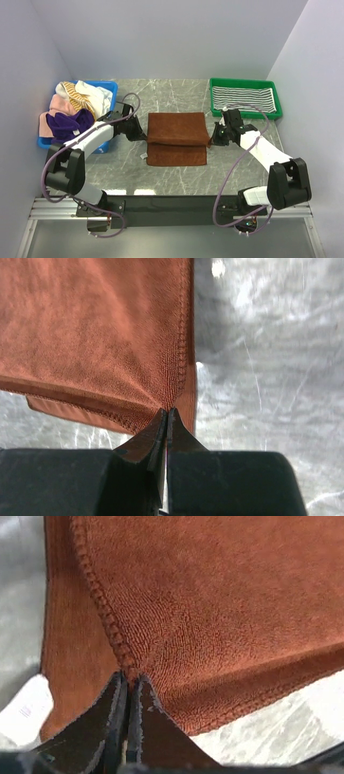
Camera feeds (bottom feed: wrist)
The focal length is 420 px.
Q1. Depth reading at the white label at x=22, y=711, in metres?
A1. Approximately 0.225m.

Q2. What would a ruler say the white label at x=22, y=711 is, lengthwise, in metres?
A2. Approximately 0.035m.

